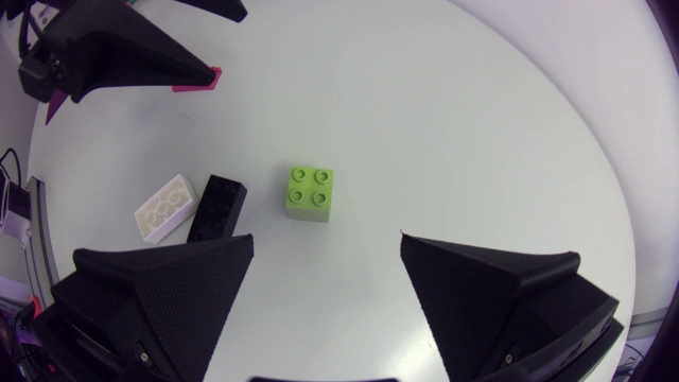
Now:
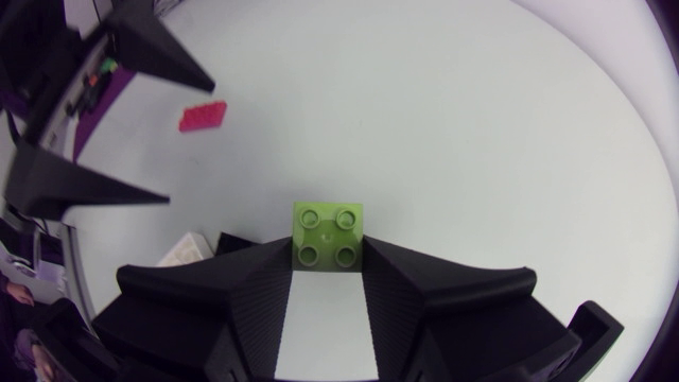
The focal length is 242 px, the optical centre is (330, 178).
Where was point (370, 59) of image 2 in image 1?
[352, 56]
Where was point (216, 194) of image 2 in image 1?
[204, 146]
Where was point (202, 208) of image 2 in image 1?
[188, 157]
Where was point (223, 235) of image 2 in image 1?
[212, 177]
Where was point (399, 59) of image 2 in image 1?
[376, 59]
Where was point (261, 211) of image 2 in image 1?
[246, 162]
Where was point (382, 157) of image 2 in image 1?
[354, 130]
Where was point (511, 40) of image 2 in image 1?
[476, 60]
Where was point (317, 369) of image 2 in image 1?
[287, 311]
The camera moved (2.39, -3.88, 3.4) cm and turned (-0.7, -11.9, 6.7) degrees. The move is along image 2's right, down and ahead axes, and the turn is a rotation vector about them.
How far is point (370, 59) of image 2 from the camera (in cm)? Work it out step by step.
In image 1: (352, 56)
Lens distortion: too large to triangulate
Depth ≈ 23.8 cm
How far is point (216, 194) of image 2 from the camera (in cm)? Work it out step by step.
In image 1: (204, 146)
Lens distortion: too large to triangulate
Depth ≈ 21.2 cm
